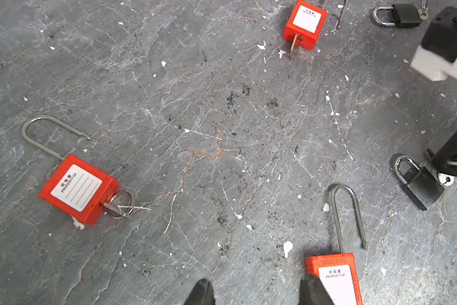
Question: Seen from the reverse side of a transparent slide of this photo, which side of the small black padlock at (422, 186) is the red padlock at (81, 189) on: right or left?
Answer: right

Question: Taking error as where the robot ended minus where it should be, in image x increasing rightward: if it should be at the small black padlock at (422, 186) but ended at the red padlock at (81, 189), is the error positive or negative?
Answer: negative

